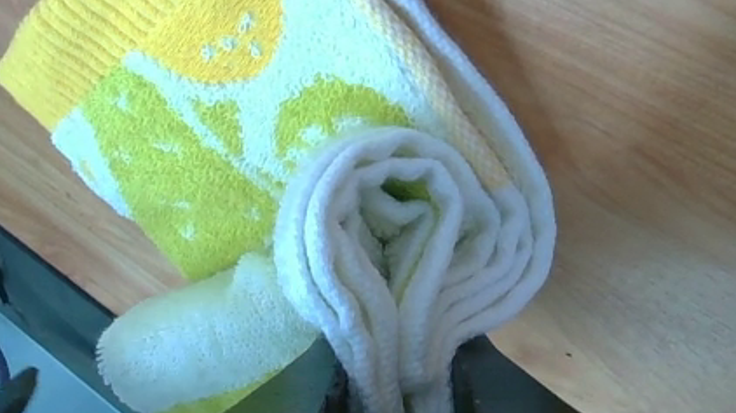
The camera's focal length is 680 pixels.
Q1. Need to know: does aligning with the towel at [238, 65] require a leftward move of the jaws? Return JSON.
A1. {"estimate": true}

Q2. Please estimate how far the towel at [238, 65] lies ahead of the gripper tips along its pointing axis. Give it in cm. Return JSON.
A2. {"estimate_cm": 2.1}

